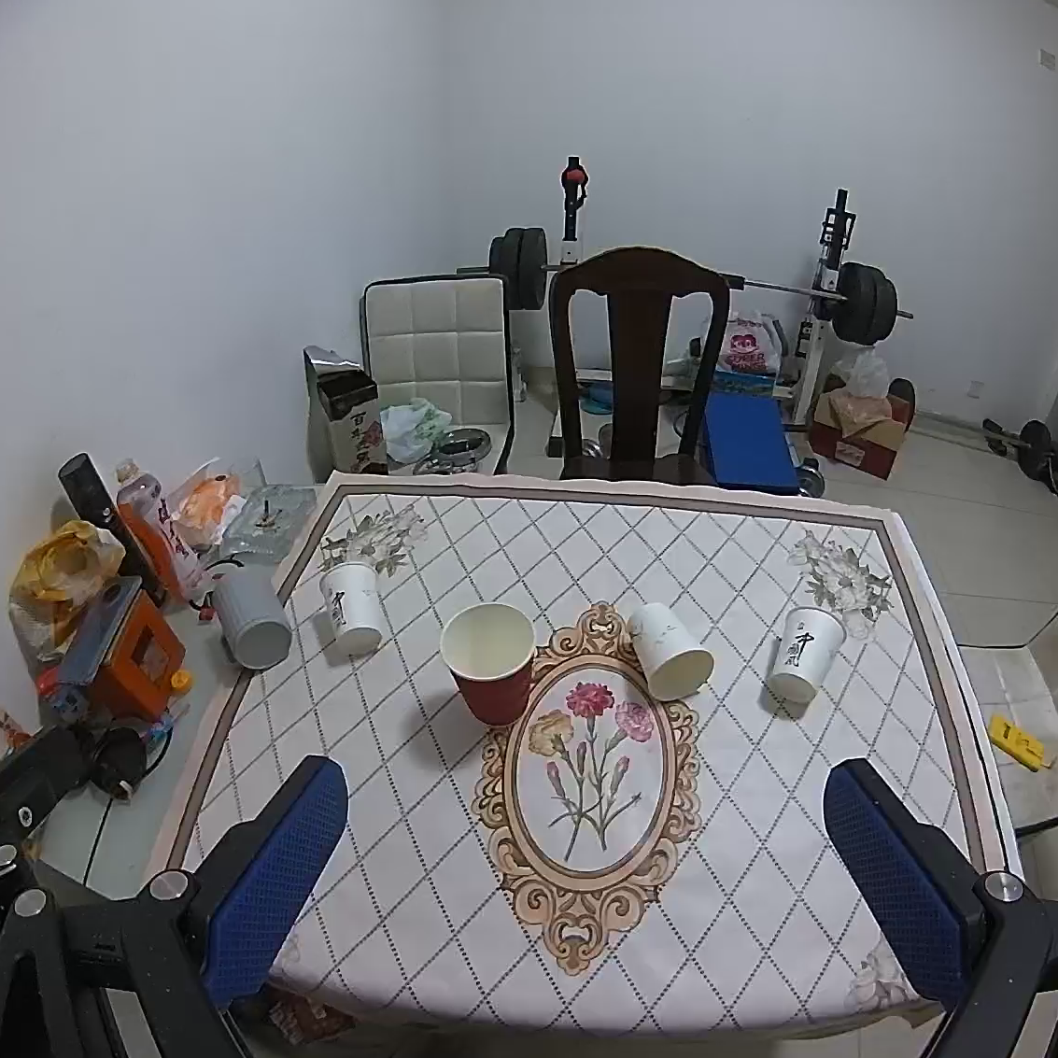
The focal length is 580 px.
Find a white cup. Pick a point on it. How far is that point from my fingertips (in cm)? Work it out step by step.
Where the fingertips would meet: pixel (588, 755), depth: about 12.9 cm
White cup: pixel (673, 664), depth: about 54.7 cm
Forward = object depth - fingertip depth = 54.7 - 12.9 = 41.8 cm
Right of the fingertips: about 8.5 cm
Down from the fingertips: about 2.8 cm
Distance = sqrt(forward^2 + right^2 + down^2) = sqrt(41.8^2 + 8.5^2 + 2.8^2) = 42.7 cm
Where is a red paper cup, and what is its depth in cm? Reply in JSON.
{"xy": [486, 642], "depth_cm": 51.3}
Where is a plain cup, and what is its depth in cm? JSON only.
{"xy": [352, 588], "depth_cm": 60.5}
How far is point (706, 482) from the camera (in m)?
1.43
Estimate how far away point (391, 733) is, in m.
0.55
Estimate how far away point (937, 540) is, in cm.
185.4
